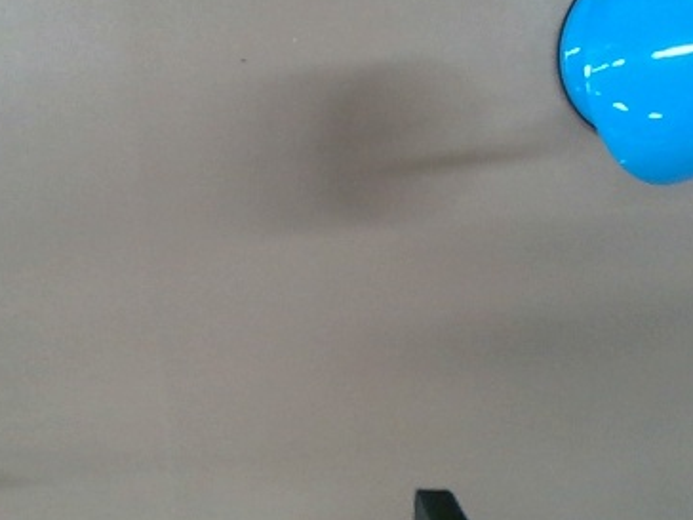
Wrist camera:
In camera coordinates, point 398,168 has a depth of 59.1 cm.
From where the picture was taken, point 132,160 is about 56.2 cm away.
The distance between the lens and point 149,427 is 61.0 cm.
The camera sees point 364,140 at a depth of 58.3 cm.
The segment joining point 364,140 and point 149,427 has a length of 29.8 cm.
